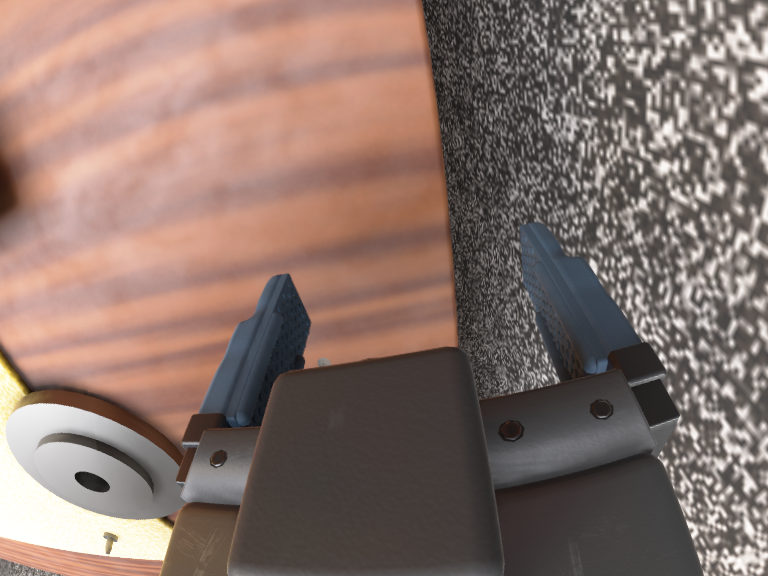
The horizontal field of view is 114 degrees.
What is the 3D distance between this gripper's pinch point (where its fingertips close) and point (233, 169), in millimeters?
101

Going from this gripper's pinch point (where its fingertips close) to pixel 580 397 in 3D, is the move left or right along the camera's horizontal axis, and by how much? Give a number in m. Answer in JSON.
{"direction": "right", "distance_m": 0.027}

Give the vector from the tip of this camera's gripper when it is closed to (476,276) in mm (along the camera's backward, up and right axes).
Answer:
(-540, 17, 161)

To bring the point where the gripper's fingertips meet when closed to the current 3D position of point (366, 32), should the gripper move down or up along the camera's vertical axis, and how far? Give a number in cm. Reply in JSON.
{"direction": "up", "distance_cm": 11.2}

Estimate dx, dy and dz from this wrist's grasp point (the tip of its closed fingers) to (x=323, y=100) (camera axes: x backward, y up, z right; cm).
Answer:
(-0.5, 8.3, -3.8)

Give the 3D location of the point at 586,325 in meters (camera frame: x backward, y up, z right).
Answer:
(-0.092, -0.010, 0.053)

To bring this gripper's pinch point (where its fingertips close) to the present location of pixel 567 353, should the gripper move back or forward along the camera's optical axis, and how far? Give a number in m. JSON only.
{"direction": "back", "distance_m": 0.052}

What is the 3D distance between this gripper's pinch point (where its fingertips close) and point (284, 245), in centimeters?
7.8

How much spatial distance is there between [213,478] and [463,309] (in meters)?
0.814

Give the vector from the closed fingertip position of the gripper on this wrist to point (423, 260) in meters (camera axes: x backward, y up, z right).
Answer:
(-0.062, 0.011, 0.013)

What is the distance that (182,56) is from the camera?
0.138 metres

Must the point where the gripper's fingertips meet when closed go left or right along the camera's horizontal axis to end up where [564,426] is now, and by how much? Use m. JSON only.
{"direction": "right", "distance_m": 0.022}

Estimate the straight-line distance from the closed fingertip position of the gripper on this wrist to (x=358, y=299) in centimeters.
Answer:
7.4

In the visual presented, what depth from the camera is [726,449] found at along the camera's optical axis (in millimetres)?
167

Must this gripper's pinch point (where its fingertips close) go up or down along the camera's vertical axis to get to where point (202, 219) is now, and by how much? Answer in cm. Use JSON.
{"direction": "up", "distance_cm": 3.1}

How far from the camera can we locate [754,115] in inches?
4.50

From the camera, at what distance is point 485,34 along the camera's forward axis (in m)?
0.381

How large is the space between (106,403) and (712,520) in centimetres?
46.9

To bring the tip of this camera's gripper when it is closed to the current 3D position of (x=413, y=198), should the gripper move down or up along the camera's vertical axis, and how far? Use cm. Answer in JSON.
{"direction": "up", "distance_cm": 4.2}

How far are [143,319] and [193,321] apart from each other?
35 mm
